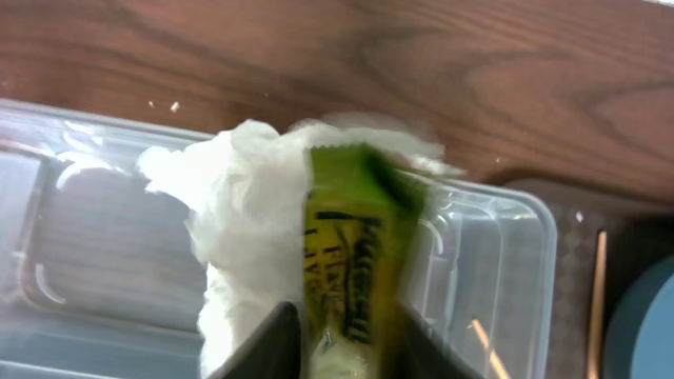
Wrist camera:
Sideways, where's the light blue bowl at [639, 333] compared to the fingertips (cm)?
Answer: Right 19.9 cm
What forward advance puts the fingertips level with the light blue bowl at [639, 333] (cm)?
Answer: Roughly 8.9 cm
